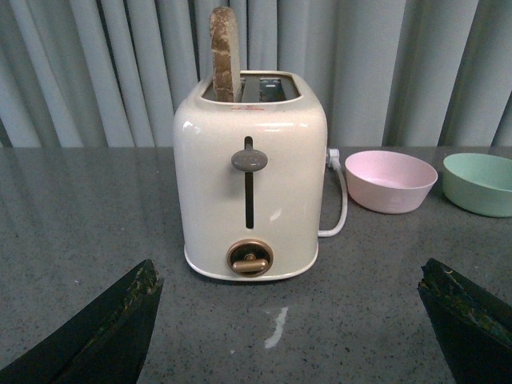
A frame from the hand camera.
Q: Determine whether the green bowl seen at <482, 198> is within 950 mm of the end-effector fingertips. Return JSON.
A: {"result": true}
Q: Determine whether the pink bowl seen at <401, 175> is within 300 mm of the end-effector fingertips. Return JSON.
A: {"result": false}
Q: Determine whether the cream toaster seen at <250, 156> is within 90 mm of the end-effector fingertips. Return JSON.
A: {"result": false}
